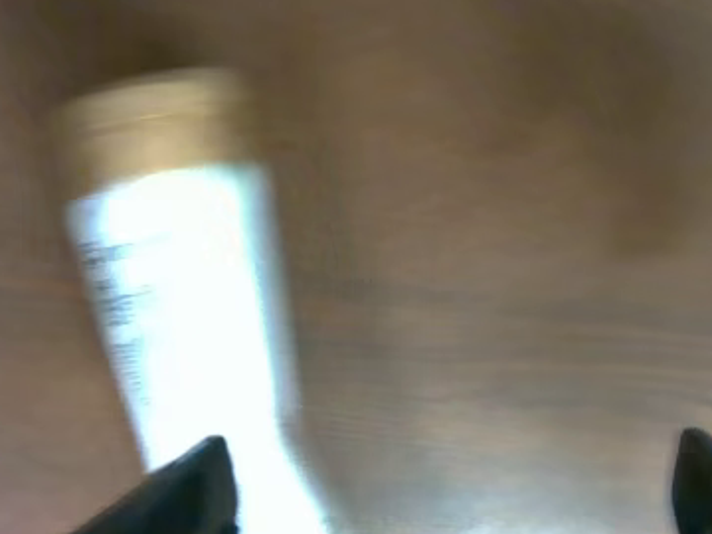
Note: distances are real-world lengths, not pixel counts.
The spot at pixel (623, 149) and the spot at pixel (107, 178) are 20.1 centimeters apart.
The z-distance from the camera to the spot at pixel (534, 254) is 26.1 centimeters.
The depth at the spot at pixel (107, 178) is 18.7 centimeters.
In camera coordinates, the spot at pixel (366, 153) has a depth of 24.5 centimeters.
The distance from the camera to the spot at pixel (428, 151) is 24.9 centimeters.
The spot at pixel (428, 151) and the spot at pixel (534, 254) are 6.2 centimeters apart.
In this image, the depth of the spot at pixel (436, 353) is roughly 25.7 centimeters.
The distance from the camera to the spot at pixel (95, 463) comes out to 23.8 centimeters.
